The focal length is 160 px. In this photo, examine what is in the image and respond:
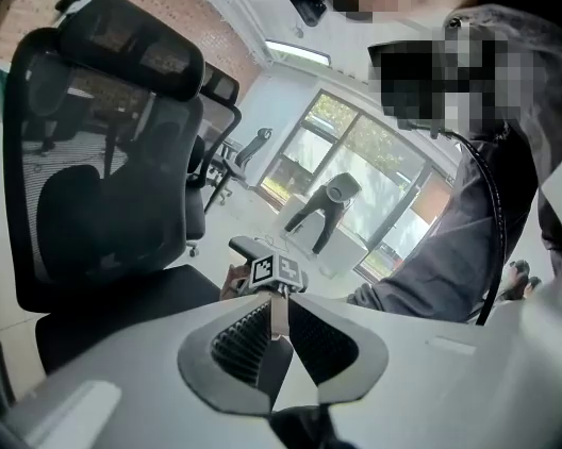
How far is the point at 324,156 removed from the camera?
3.020 m

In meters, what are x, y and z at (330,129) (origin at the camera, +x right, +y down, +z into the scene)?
(1.006, -1.926, 2.870)

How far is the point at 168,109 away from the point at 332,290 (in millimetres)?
2247

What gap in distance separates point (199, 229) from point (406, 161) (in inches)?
140.73

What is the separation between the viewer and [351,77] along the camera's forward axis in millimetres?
2177

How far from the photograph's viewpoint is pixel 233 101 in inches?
31.43

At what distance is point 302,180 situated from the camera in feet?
10.576

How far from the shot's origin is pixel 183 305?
366 mm

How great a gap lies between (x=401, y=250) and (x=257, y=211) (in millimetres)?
2991

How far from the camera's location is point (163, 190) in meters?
0.372

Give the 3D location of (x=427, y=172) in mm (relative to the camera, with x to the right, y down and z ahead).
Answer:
(2867, -979, 2401)

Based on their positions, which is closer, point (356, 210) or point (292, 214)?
point (292, 214)

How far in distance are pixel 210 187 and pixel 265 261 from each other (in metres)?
2.192

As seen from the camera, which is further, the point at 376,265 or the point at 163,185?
the point at 376,265

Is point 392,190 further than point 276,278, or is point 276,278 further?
point 392,190

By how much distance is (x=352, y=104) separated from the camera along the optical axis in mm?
2617

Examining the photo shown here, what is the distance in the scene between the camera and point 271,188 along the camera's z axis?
3439mm
